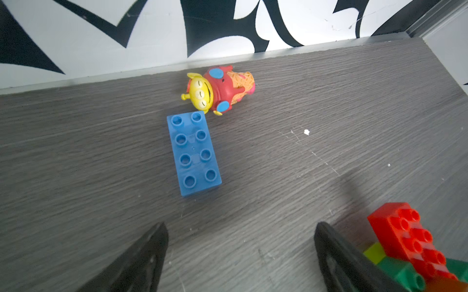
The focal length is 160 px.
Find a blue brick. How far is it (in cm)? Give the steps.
Pixel: (197, 168)
Edges: (185, 113), (202, 190)
Size in pixels = √((202 − 185)² + (190 − 113)²) = 79 px
Real size ≈ 6.0 cm
Depth = focal length × real size / size in pixels = 160 × 6.0 / 79 = 12.2 cm
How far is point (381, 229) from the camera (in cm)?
13.8
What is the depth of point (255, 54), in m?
0.236
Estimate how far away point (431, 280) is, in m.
0.115
